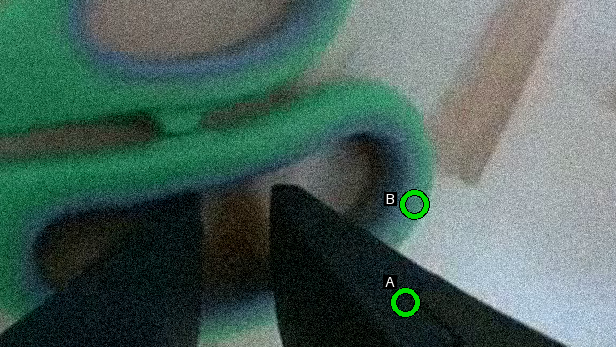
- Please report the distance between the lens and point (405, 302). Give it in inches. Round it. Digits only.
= 3
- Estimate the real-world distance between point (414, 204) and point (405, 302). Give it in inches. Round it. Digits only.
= 1
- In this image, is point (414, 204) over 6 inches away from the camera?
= nope
